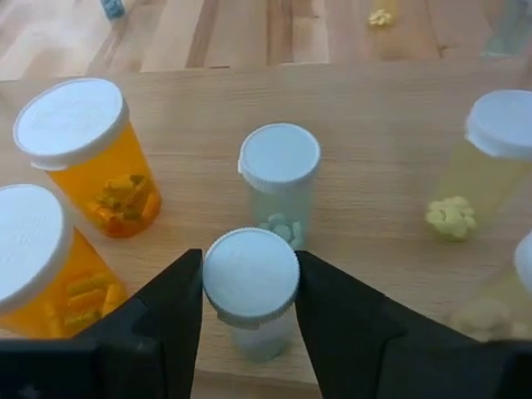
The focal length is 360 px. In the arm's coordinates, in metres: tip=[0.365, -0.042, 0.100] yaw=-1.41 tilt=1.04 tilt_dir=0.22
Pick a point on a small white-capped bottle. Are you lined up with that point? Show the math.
Small white-capped bottle: pixel (517, 120)
Spot straight below the gripper: (249, 265)
Gap right in the image ~ 0.088 m
Gap up in the image ~ 0.036 m
Image right, in the arm's axes = (cos(yaw), sin(yaw)) = (cos(-1.41), sin(-1.41)) = (0.160, -0.987)
Image up, in the arm's axes = (-sin(yaw), cos(yaw)) = (0.987, 0.160)
Move = gap right * image right + gap up * image up = 0.088 * (0.160, -0.987) + 0.036 * (0.987, 0.160) = (0.050, -0.081) m
New position = tip + move = (0.365, -0.042) + (0.050, -0.081) = (0.415, -0.123) m
Length of the move = sqrt(0.050**2 + (-0.081)**2) = 0.095 m
Lined up (within 0.02 m)? 0.095 >= 0.02, so no
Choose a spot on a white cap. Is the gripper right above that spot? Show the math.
White cap: pixel (71, 121)
Spot straight below the gripper: (249, 265)
Gap right in the image ~ -0.064 m
Gap up in the image ~ 0.056 m
Image right, in the arm's axes = (cos(yaw), sin(yaw)) = (cos(-1.41), sin(-1.41)) = (0.160, -0.987)
Image up, in the arm's axes = (-sin(yaw), cos(yaw)) = (0.987, 0.160)
Move = gap right * image right + gap up * image up = -0.064 * (0.160, -0.987) + 0.056 * (0.987, 0.160) = (0.045, 0.072) m
New position = tip + move = (0.365, -0.042) + (0.045, 0.072) = (0.410, 0.030) m
Length of the move = sqrt(0.045**2 + 0.072**2) = 0.085 m
Lined up (within 0.02 m)? 0.085 >= 0.02, so no
